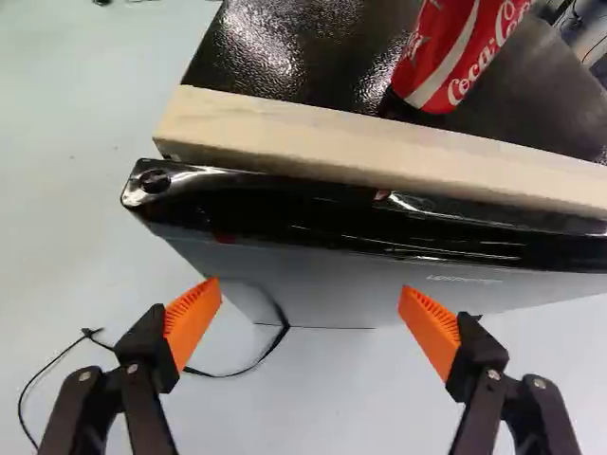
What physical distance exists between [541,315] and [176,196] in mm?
1519

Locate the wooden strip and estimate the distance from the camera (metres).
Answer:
[380,146], 0.158 metres

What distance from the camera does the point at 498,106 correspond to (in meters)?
0.211

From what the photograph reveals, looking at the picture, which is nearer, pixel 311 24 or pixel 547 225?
pixel 547 225

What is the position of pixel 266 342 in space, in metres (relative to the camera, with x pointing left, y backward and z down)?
(0.152, -0.770, 0.356)

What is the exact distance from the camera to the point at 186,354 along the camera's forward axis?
0.439 feet

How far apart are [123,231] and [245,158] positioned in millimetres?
957

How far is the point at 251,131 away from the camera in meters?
0.151

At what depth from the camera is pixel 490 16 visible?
11.8cm

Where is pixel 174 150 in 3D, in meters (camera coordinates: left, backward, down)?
(0.091, -0.150, -0.058)

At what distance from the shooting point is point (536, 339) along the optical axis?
0.986 meters

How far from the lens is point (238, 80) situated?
178 millimetres

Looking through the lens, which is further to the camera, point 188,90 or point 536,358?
point 536,358

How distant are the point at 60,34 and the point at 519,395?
2.403 m

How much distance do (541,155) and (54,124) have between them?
165.1cm

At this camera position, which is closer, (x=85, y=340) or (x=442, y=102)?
(x=442, y=102)

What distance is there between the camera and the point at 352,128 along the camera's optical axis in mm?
161

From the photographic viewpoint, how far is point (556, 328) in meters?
1.021
